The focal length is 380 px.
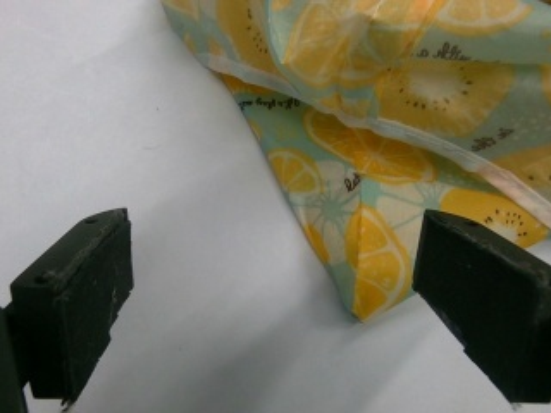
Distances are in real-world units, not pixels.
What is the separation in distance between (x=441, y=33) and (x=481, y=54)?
0.01 m

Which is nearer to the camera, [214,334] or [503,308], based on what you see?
[503,308]

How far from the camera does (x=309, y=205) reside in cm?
14.9

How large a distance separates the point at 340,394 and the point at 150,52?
17.7cm

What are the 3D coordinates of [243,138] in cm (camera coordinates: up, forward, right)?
(3.1, 16.9, -1.5)

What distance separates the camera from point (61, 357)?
6.2 cm

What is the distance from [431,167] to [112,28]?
0.573 feet

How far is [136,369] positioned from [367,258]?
0.09 m

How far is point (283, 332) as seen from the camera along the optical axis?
13.2 cm

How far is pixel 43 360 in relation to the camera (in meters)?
0.06

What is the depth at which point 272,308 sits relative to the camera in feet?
0.44

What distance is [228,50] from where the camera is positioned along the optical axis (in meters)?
0.16

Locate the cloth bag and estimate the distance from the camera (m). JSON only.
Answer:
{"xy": [367, 284], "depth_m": 0.128}

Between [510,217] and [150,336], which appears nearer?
[150,336]

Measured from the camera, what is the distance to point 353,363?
0.428 feet

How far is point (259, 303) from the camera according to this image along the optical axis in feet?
0.45

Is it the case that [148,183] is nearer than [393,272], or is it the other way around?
[393,272]

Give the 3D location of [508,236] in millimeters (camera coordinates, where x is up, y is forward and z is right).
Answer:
(-11, 146, 86)
